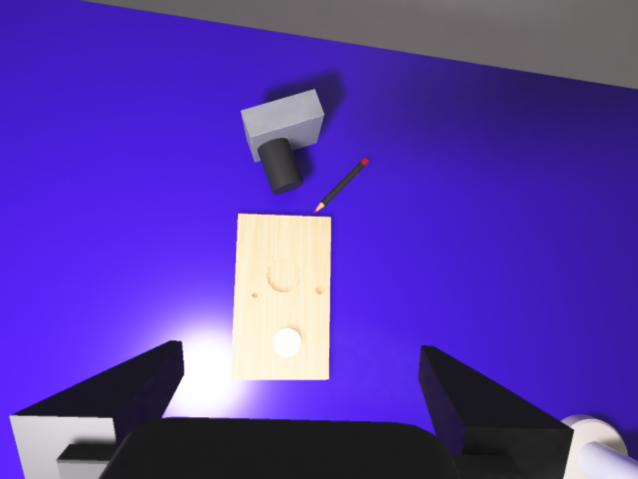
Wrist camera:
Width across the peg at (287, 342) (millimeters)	31
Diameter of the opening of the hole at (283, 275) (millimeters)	39
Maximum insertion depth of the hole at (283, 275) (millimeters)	5
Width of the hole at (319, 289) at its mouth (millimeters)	10
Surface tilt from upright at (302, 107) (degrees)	90
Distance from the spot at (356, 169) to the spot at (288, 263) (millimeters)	143
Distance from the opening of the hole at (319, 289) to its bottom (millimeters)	5
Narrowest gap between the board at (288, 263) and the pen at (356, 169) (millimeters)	5
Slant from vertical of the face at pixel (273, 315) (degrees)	90
